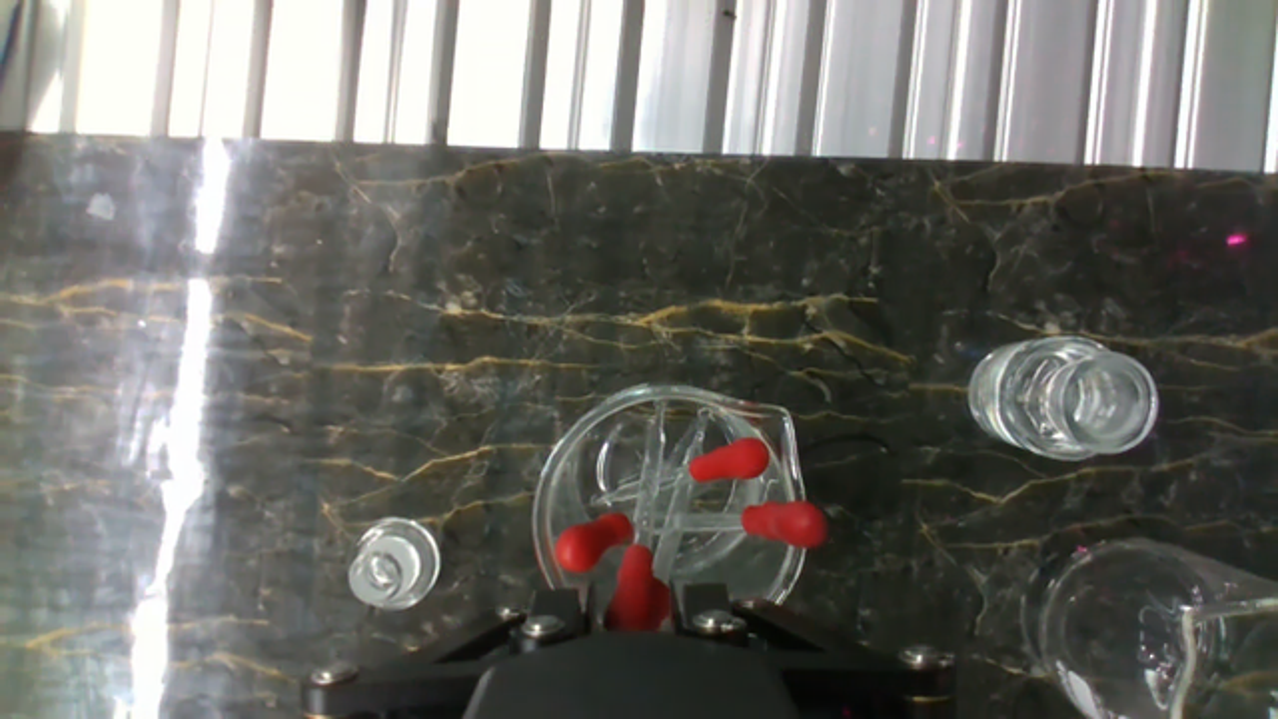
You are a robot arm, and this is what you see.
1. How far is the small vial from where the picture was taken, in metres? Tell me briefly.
0.313m, roughly.
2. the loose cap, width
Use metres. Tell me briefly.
Probably around 0.034m.
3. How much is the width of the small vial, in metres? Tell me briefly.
Maybe 0.044m.
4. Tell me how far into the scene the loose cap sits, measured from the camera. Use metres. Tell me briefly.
0.377m, roughly.
